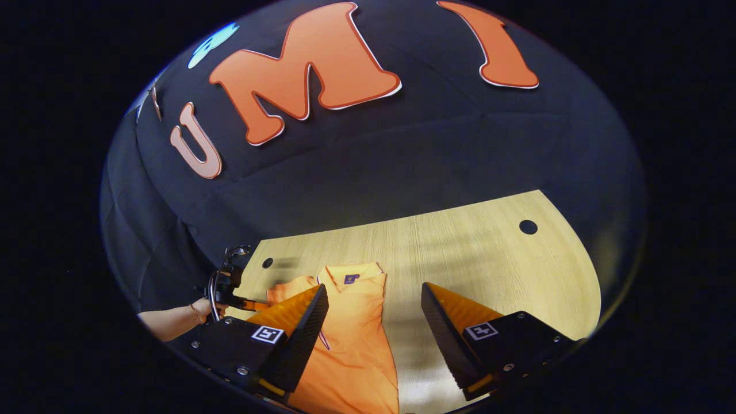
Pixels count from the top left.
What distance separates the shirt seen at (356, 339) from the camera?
The camera is 10.9 in from the shirt seen at (356, 339).
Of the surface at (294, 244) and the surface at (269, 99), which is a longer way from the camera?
The farther one is the surface at (294, 244).
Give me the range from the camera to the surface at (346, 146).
Estimated at 14.0 in.
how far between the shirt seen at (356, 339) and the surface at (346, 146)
I'd say 17.4 in.
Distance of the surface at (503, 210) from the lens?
Roughly 15.8 in from the viewpoint.
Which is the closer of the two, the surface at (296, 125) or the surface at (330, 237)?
The surface at (296, 125) is closer to the camera.
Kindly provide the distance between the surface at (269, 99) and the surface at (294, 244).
I'd say 20.9 in.
